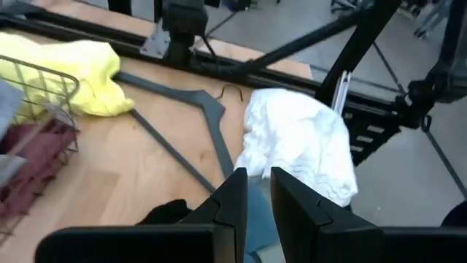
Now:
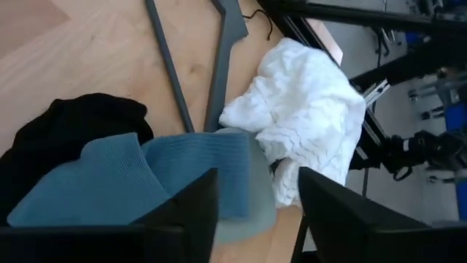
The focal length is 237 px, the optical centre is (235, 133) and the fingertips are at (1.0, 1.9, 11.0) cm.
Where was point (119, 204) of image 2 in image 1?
out of view
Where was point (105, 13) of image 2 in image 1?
[136, 158]
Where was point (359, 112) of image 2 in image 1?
[325, 115]
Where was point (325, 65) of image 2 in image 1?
[283, 98]
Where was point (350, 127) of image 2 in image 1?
[327, 129]
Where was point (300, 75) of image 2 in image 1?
[267, 119]
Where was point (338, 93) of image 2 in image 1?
[299, 116]
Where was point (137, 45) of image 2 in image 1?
[161, 164]
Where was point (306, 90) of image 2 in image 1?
[273, 129]
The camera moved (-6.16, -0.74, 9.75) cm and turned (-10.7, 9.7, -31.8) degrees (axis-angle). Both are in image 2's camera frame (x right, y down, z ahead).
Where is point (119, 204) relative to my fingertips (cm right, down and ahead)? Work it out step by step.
Match in image 1: out of view, so can't triangulate
Depth ~ 16.9 cm
Right of the camera = (x - centre x) * depth / focal length = (119 - 235) * 16.9 / 237 = -8.3 cm
Down from the camera = (y - centre y) * depth / focal length = (204 - 133) * 16.9 / 237 = 5.1 cm
From the fingertips = (right, down, depth) - fingertips = (-8.3, 5.1, 16.9) - (1.0, 1.9, 11.0) = (-9.3, 3.2, 5.9) cm
Would closing now pinch that exact spot? no
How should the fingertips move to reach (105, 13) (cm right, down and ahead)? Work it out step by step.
Match in image 1: (136, 158)
Lens distortion: small
Without the rotation = (136, 158) rotated by (10.7, -9.7, 31.8) degrees = (99, 42)
Parallax in y = 42 - 13 = 29 px
Pixels from centre = 42 - 133 = -91 px
Depth = (focal length * move down - pixels from centre * move ahead) / parallax = (237 * (-0.74) - (-91) * 9.75) / 29 = (-175.38 - (-887.25)) / 29 = 711.87 / 29 = 24.5 cm
Right of the camera ~ -13.6 cm
Down from the camera ~ -12.6 cm
From the fingertips = (right, down, depth) - fingertips = (-13.6, -12.6, 24.5) - (1.0, 1.9, 11.0) = (-14.6, -14.5, 13.5) cm
Would closing now pinch that exact spot? no
